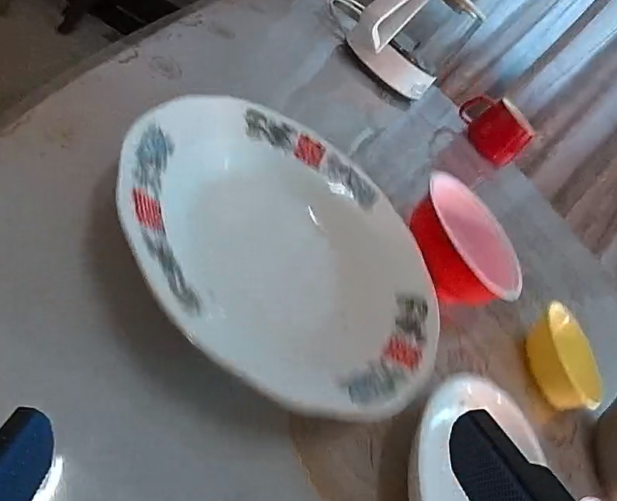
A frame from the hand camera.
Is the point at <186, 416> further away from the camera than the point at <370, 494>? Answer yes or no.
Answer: No
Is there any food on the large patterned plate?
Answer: No, it is empty.
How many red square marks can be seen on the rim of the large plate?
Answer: Three.
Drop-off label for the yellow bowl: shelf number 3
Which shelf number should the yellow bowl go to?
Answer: The yellow bowl should go to shelf number 3.
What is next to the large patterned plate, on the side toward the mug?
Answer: A red bowl with a pink inside is next to the large plate.
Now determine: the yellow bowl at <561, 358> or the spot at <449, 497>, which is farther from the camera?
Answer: yellow bowl
